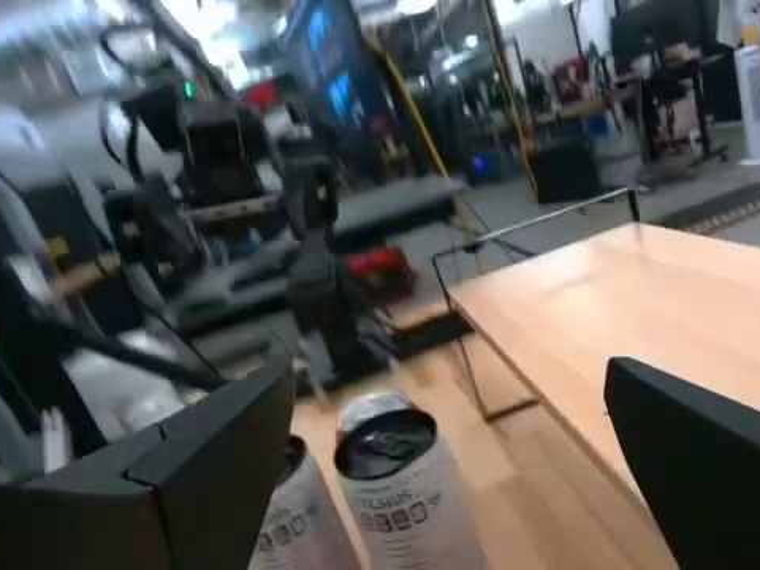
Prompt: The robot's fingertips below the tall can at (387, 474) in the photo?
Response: no

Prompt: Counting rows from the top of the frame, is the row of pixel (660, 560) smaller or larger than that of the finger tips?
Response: larger

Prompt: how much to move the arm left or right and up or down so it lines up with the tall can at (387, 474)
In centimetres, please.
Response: 2 cm left, 11 cm down

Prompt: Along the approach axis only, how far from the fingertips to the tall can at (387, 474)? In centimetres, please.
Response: 9 cm

